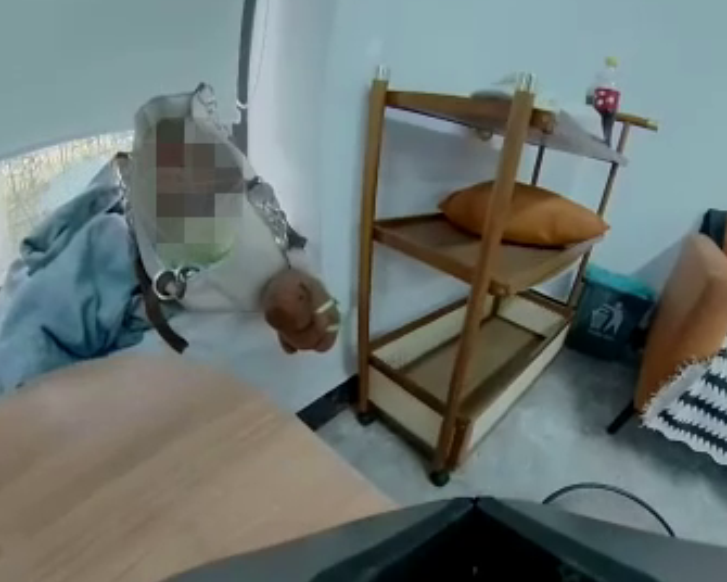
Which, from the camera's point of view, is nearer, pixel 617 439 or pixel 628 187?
pixel 617 439

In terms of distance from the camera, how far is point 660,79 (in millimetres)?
752

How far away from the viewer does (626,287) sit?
2.855 ft

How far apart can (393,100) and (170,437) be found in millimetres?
481

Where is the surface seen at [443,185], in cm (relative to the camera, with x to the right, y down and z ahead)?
(17.4, -24.7, 74.0)

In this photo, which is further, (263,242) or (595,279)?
(595,279)

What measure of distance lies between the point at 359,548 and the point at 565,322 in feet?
3.273

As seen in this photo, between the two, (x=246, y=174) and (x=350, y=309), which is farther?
(x=350, y=309)

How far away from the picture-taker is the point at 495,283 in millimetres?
405

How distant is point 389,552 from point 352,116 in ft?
1.781

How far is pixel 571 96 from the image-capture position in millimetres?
933

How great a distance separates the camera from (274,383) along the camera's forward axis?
60.2 cm

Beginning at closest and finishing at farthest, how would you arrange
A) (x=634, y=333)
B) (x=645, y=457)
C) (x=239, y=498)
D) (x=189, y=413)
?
1. (x=239, y=498)
2. (x=189, y=413)
3. (x=645, y=457)
4. (x=634, y=333)

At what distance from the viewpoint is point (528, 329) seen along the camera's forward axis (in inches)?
40.73

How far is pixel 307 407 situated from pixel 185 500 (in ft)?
1.774

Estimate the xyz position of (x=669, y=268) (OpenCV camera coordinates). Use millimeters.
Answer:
(1087, -129, 866)

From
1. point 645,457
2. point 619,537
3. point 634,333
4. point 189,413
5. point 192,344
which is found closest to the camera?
point 619,537

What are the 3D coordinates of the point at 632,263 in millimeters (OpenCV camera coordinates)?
(984, -140, 965)

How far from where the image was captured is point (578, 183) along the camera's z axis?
1067 millimetres

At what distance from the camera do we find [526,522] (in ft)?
0.224

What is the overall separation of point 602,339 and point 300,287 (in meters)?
1.066

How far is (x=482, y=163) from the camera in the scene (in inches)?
31.46

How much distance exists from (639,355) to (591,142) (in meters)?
0.934
